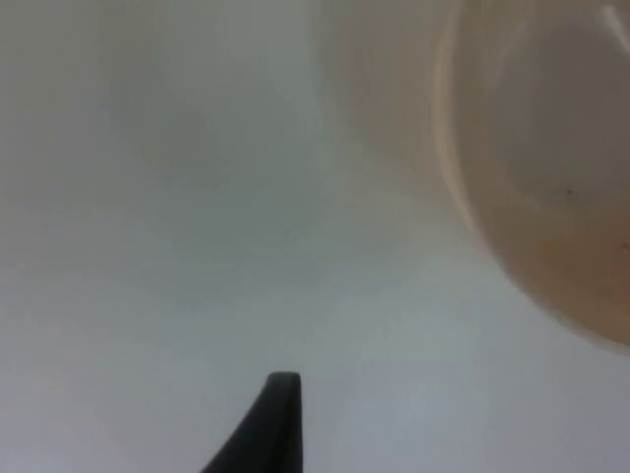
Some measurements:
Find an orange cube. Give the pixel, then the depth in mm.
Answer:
Not visible
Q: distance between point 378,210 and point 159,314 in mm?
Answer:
89 mm
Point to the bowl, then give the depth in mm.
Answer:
551,176, 236 mm
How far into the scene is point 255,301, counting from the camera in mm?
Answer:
223 mm
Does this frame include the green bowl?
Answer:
No
